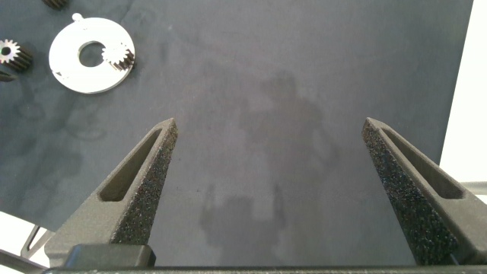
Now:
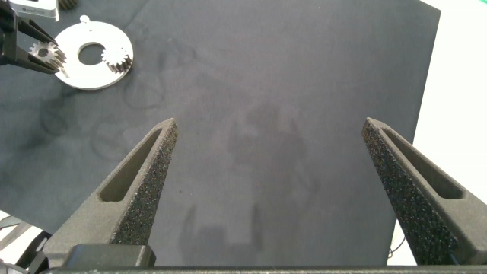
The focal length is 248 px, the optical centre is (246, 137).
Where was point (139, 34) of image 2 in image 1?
[137, 26]
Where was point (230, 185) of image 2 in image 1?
[248, 180]
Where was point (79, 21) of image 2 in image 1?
[72, 20]
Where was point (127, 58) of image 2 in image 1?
[128, 53]
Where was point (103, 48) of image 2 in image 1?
[103, 46]
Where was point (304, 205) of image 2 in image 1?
[328, 196]
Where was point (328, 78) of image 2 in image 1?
[347, 52]
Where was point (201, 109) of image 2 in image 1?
[210, 101]
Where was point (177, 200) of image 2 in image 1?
[195, 200]
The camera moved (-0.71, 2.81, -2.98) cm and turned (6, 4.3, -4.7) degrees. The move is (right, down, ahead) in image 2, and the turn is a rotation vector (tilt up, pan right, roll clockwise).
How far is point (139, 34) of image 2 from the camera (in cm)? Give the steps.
In image 1: (137, 26)
Lens distortion: small
With the camera's turn undone = (137, 26) rotated by (-6, -4.3, 4.7) degrees = (128, 44)
Parallax in x = 128 - 139 = -11 px
Pixels from centre = 128 - 246 = -118 px
Depth = (focal length · move right - pixels from centre · move ahead) / parallax = (248 · (-0.71) - (-118) · (-2.98)) / (-11) = (-176.08 - 351.64) / (-11) = -527.72 / (-11) = 48.0 cm
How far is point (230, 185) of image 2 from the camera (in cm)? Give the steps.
In image 1: (248, 180)
Lens distortion: small
With the camera's turn undone = (248, 180) rotated by (-6, -4.3, 4.7) degrees = (224, 207)
Parallax in y = 207 - 185 = 22 px
Pixels from centre = 207 - 137 = 70 px
Depth = (focal length · move down - pixels from centre · move ahead) / parallax = (248 · 2.81 - 70 · (-2.98)) / 22 = (696.88 - (-208.6)) / 22 = 905.48 / 22 = 41.2 cm
